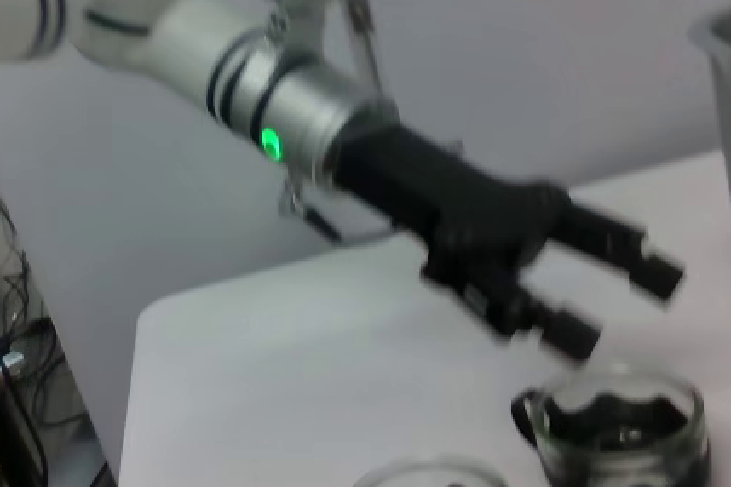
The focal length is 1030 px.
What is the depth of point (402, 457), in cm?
55.3
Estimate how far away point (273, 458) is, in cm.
58.4
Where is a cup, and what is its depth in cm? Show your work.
Pixel: (621, 441)
Edge pixels: (541, 459), (706, 435)
Size in pixels = √((706 - 541)² + (459 - 435)²) = 167 px
Real size ≈ 7.1 cm
Depth = focal length · real size / size in pixels = 1030 · 7.1 / 167 = 43.8 cm
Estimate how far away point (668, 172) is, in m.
0.77
